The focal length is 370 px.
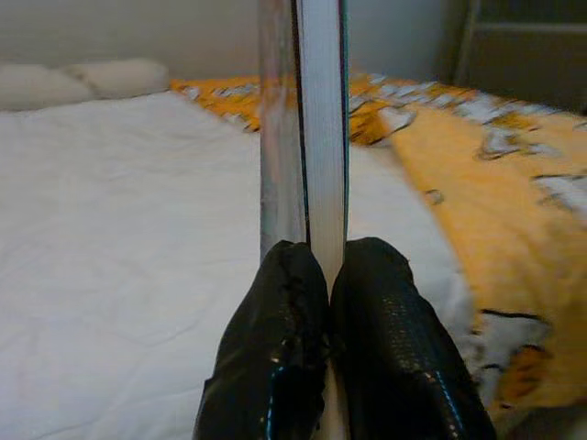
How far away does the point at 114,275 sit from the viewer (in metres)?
0.45

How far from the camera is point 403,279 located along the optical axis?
73 millimetres

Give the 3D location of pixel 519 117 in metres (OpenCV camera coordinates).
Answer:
(0.609, -0.265, 1.000)

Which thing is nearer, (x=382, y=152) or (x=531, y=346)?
(x=531, y=346)

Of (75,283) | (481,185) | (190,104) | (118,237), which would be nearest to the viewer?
(75,283)

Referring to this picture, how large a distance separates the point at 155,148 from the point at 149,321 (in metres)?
0.53

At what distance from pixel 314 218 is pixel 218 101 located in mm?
1130

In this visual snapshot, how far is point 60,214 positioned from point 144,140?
0.34 m

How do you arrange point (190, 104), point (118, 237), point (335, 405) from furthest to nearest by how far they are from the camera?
point (190, 104) → point (118, 237) → point (335, 405)

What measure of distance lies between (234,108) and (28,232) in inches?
26.24

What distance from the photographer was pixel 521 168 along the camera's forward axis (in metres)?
0.66

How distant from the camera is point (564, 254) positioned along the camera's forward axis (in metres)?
0.56

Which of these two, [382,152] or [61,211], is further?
[382,152]

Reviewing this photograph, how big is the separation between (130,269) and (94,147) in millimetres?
502

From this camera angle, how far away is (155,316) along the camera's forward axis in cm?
39.6

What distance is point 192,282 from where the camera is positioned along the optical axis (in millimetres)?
442

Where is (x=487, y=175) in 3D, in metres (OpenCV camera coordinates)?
(0.335, -0.070, 0.642)

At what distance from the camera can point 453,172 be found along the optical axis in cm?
65.3

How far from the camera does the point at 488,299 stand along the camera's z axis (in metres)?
0.49

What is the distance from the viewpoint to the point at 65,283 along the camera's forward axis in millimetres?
433

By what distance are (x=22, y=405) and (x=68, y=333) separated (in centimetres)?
7.2

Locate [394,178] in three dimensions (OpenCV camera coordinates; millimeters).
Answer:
(185, -69, 679)
